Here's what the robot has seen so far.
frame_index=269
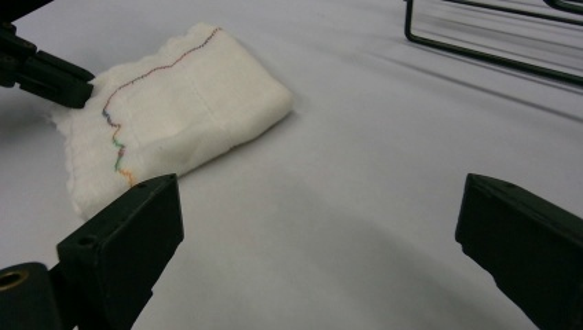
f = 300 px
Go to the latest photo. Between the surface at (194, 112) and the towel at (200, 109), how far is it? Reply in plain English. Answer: A string stretched from the towel at (200, 109) to the surface at (194, 112) would measure 0.4 centimeters.
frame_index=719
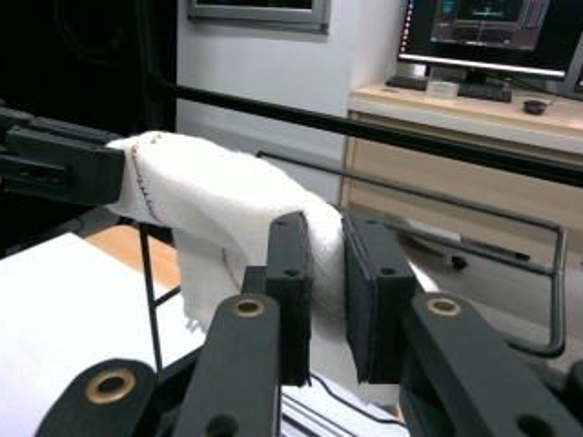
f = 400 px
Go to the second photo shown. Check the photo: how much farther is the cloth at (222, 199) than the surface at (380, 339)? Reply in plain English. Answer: Compared with the surface at (380, 339), the cloth at (222, 199) is farther from the lens by 5.1 centimeters.
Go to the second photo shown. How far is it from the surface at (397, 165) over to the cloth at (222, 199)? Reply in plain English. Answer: The Euclidean distance from the surface at (397, 165) to the cloth at (222, 199) measures 134.0 centimeters.
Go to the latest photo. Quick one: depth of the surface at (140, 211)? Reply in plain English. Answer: The surface at (140, 211) appears at a camera distance of 15.8 centimeters.
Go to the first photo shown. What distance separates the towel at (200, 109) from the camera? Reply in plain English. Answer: The z-distance from the camera to the towel at (200, 109) is 18.4 centimeters.
